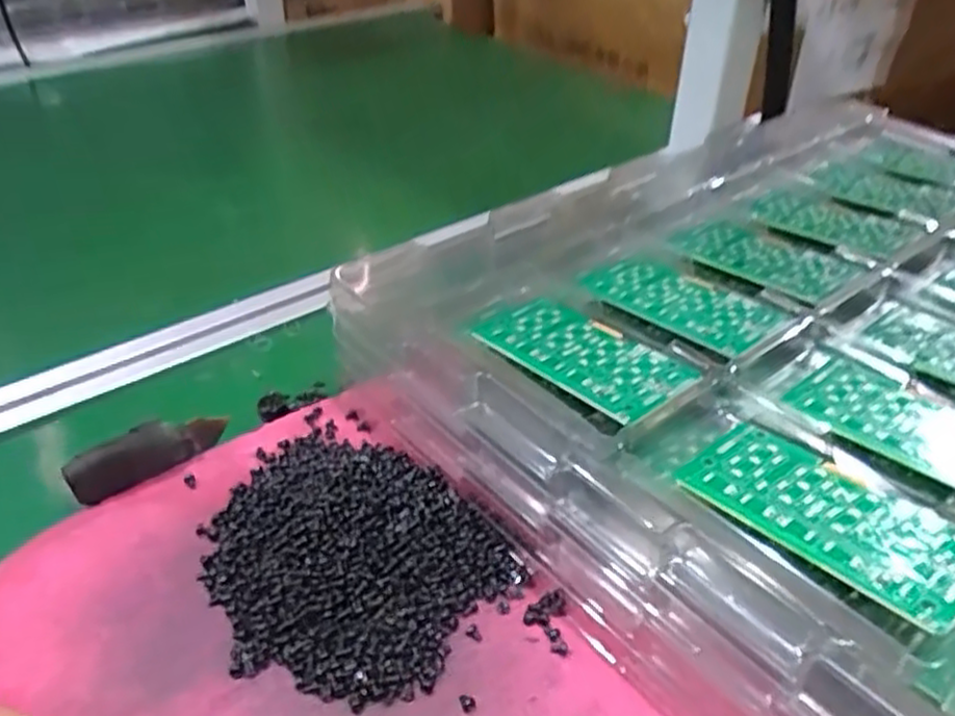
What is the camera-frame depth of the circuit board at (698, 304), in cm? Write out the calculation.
Edge pixels: (596, 269), (766, 338)
True span across the line of sight: about 9.0 cm
Span in the image = sqrt((766 - 596)^2 + (338 - 269)^2) = 183 px
Focal length: about 760 px
Depth = focal length * true span / span in the image = 760 * 9.0 / 183 = 37.4 cm
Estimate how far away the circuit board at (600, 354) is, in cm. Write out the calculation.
Edge pixels: (487, 318), (667, 400)
True span across the line of sight: about 8.7 cm
Span in the image = sqrt((667 - 487)^2 + (400 - 318)^2) = 198 px
Depth = focal length * true span / span in the image = 760 * 8.7 / 198 = 33.4 cm
